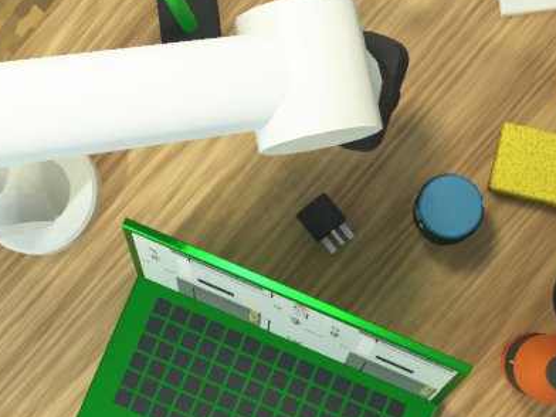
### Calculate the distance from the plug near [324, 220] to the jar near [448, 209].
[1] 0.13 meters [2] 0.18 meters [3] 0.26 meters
1

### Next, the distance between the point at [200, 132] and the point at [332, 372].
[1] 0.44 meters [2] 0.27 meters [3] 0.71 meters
1

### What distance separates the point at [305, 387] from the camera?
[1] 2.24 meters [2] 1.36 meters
2

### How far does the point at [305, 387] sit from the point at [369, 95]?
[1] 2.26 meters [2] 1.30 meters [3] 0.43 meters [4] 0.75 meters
3

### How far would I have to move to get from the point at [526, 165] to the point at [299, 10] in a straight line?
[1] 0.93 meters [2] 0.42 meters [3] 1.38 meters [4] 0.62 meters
2

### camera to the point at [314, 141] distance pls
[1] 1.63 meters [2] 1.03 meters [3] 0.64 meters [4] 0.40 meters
2

